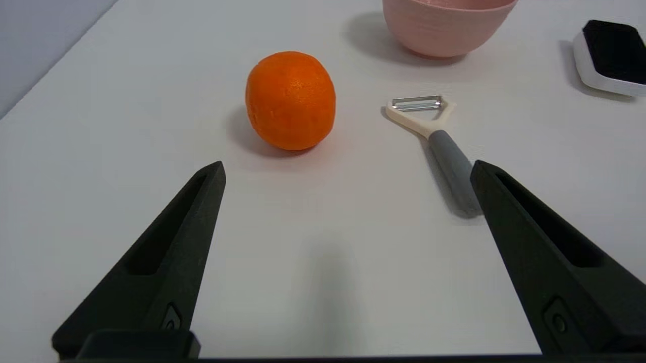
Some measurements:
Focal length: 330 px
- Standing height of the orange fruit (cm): 7.4
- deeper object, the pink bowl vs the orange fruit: pink bowl
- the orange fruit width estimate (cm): 6.9
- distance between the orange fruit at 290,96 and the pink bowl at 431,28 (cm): 19.3
